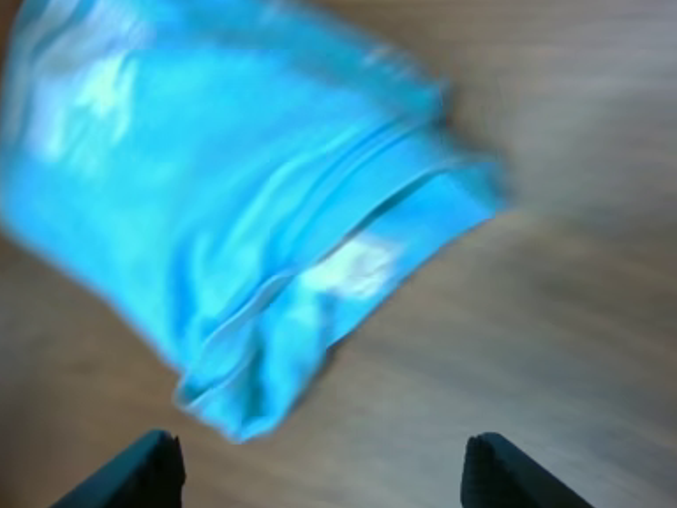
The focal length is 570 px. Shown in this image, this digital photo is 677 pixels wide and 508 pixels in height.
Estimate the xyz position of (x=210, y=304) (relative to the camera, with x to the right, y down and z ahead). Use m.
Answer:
(-0.060, 0.023, 0.266)

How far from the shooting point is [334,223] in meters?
0.231

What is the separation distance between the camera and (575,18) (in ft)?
0.681

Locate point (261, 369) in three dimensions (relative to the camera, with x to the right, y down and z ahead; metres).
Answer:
(-0.037, 0.056, 0.278)

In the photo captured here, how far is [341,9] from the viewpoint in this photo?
0.247 metres

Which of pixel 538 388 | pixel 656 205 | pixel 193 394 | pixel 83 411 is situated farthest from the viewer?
pixel 83 411

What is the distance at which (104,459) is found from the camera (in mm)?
372

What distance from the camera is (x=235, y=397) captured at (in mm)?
278

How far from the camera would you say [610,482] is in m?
0.229

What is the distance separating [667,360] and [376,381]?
0.392 ft

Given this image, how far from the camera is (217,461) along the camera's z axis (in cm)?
32.5

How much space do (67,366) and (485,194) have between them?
0.969ft

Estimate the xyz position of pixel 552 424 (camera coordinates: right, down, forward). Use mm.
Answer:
(87, 69, 235)

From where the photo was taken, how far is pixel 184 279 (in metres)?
0.272

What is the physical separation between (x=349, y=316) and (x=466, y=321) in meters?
0.051

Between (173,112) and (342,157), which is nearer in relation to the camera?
(342,157)

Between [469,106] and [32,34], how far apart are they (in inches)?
9.33

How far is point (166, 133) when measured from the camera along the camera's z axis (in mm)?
257

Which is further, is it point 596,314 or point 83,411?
point 83,411

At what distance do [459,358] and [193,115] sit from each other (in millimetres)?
157

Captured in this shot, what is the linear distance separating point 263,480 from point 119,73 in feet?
0.731

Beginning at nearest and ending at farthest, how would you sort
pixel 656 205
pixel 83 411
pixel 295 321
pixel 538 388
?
pixel 656 205
pixel 538 388
pixel 295 321
pixel 83 411

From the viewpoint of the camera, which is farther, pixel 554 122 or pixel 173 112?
pixel 173 112
